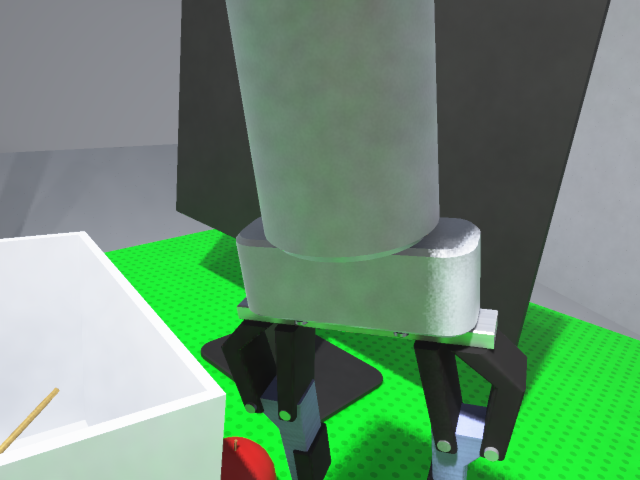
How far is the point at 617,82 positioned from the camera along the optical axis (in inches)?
97.67

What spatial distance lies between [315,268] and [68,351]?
1.544 ft

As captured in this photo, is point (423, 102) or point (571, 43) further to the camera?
point (571, 43)

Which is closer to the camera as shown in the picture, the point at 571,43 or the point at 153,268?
the point at 571,43

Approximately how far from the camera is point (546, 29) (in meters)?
0.429

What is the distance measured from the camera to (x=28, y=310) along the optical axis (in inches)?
19.70

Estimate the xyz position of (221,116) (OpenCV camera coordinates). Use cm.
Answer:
(-13.9, -17.4, 73.1)

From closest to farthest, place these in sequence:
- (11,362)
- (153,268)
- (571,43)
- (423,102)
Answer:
1. (423,102)
2. (571,43)
3. (11,362)
4. (153,268)

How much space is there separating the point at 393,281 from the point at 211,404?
0.182 metres

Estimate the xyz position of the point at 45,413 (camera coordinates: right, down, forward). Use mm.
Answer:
(-288, 182, 545)

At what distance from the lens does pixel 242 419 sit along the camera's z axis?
0.610 m

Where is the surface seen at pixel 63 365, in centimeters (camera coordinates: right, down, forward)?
(-26.6, 13.0, 54.0)

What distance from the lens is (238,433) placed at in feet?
1.925

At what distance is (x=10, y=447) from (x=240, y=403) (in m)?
0.243

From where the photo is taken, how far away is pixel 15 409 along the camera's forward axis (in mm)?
524

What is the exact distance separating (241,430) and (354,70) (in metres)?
0.545

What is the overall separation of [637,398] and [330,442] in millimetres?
476

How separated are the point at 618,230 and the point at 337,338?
2.210 m

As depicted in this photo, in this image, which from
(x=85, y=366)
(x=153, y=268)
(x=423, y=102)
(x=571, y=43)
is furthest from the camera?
(x=153, y=268)

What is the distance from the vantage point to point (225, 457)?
451 millimetres

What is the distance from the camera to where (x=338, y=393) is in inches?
26.12

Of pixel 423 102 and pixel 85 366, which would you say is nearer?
pixel 423 102

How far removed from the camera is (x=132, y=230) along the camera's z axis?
9.786 feet
